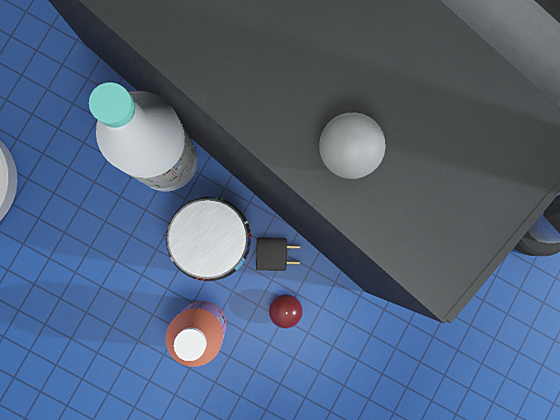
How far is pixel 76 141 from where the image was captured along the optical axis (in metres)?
0.751

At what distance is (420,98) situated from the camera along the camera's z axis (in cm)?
45.6

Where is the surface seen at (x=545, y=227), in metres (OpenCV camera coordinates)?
(0.299, 0.019, 0.689)

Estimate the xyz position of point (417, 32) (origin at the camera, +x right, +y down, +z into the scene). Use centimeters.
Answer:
(10.2, -13.3, 45.9)

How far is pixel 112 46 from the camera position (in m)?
0.543

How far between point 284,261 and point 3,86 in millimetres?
395

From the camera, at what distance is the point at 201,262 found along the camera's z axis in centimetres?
63.0

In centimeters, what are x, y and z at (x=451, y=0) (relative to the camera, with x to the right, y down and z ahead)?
(16.0, -19.6, 57.5)

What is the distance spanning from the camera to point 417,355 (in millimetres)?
755

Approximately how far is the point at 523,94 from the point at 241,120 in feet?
0.697

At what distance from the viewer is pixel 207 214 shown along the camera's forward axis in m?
0.633

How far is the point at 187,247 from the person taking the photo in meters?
0.630

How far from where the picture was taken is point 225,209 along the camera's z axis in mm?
634

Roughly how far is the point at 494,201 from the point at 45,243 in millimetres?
525

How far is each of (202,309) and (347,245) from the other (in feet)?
0.756

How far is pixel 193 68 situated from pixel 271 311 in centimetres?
35.3

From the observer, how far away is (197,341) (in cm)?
59.6

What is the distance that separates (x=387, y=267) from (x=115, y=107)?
230mm
